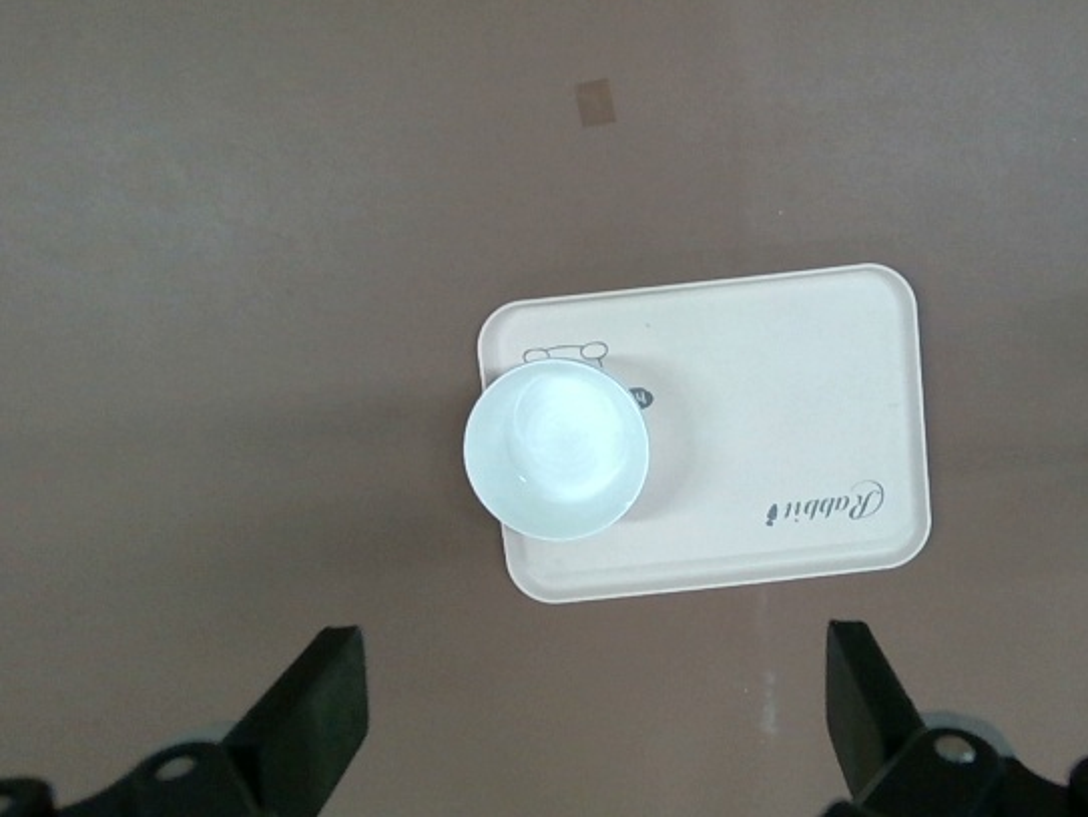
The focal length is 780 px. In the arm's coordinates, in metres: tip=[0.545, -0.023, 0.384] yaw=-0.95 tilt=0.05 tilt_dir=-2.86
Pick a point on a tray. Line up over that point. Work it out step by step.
Tray: at (803, 398)
Where the gripper would land: (643, 360)
Offset right in the image ~ 0.113 m
Offset up in the image ~ -0.028 m
Image right, in the arm's axes = (cos(yaw), sin(yaw)) = (cos(-0.95), sin(-0.95)) = (0.582, -0.813)
Image up, in the arm's axes = (-sin(yaw), cos(yaw)) = (0.813, 0.582)
Move = offset right * image right + offset up * image up = 0.113 * (0.582, -0.813) + (-0.028) * (0.813, 0.582) = (0.043, -0.108) m
Target = tip + move = (0.545, -0.023) + (0.043, -0.108) = (0.588, -0.131) m
Length of the move = sqrt(0.043**2 + (-0.108)**2) = 0.116 m
Lined up to begin with (within 0.02 m)? 0.116 >= 0.02, so no
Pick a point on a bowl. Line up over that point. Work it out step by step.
Bowl: at (557, 448)
Where the gripper would land: (643, 360)
Offset right in the image ~ -0.060 m
Offset up in the image ~ -0.058 m
Image right, in the arm's axes = (cos(yaw), sin(yaw)) = (cos(-0.95), sin(-0.95)) = (0.582, -0.813)
Image up, in the arm's axes = (-sin(yaw), cos(yaw)) = (0.813, 0.582)
Move = offset right * image right + offset up * image up = -0.060 * (0.582, -0.813) + (-0.058) * (0.813, 0.582) = (-0.082, 0.015) m
Target = tip + move = (0.545, -0.023) + (-0.082, 0.015) = (0.463, -0.008) m
Length of the move = sqrt((-0.082)**2 + 0.015**2) = 0.083 m
Lined up to begin with (within 0.02 m)? 0.083 >= 0.02, so no
